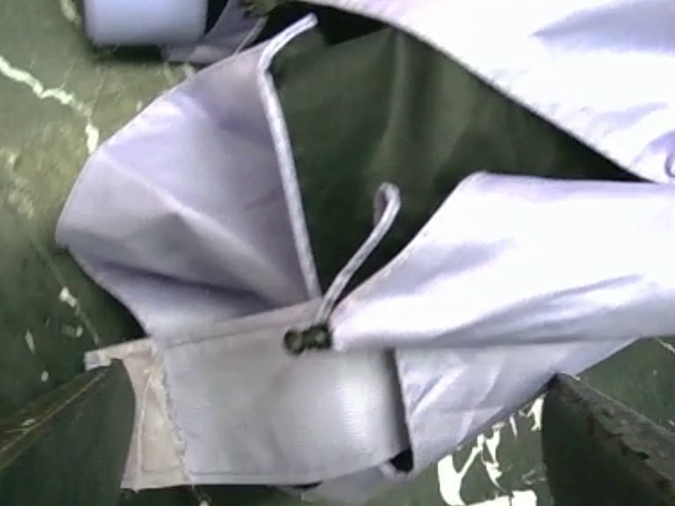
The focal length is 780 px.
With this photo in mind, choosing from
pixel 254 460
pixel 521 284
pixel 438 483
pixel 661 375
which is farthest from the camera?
pixel 661 375

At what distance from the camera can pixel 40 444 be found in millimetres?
104

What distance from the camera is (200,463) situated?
0.478 feet

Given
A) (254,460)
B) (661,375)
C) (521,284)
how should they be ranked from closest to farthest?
(521,284) → (254,460) → (661,375)

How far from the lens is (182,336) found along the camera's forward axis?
14.4 centimetres

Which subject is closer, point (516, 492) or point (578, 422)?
point (578, 422)

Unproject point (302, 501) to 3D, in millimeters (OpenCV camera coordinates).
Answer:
(-9, 62, 191)

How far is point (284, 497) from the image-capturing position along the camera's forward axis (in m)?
0.189

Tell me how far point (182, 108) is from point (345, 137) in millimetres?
38

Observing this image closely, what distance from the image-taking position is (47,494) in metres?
0.105

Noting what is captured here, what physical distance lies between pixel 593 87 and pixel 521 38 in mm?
16

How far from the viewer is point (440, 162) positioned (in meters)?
0.122

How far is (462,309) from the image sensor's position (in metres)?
0.116

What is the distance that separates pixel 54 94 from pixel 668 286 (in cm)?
13.1

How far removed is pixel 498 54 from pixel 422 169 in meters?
0.021

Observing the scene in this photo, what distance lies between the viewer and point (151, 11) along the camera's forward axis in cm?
15.8

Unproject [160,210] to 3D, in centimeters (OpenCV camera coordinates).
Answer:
(-3.1, -0.7, 13.7)

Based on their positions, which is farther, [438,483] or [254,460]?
[438,483]

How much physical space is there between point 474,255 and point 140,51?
3.92 inches

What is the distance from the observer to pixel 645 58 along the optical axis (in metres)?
0.132

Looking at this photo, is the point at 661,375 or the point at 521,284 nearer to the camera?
the point at 521,284

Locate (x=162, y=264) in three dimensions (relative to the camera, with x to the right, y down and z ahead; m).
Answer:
(-0.034, 0.002, 0.149)
